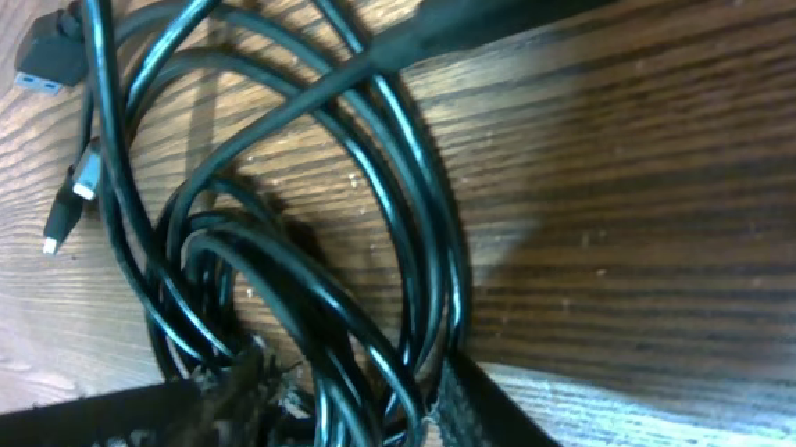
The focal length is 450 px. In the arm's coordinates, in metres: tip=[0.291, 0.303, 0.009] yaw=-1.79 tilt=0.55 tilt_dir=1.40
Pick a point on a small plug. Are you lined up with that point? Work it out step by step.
Small plug: pixel (65, 213)
Where the gripper would land: (370, 361)
Error right in the picture ≈ -0.139 m
Error up in the picture ≈ -0.005 m, after correcting for the viewing angle (in raw pixels, the point is above the landing spot)
Picture right, in the arm's axes = (cos(yaw), sin(yaw)) = (cos(-1.79), sin(-1.79)) = (-0.217, -0.976)
Picture up, in the arm's axes = (-sin(yaw), cos(yaw)) = (0.976, -0.217)
Move = error right × picture right + error up × picture up = -0.139 × (-0.217, -0.976) + (-0.005) × (0.976, -0.217) = (0.025, 0.137) m
New position = tip + move = (0.291, 0.303) + (0.025, 0.137) = (0.316, 0.440) m
Length of the move = √(0.025² + 0.137²) = 0.139 m
Lined up (within 0.02 m)? 0.139 ≥ 0.02, so no
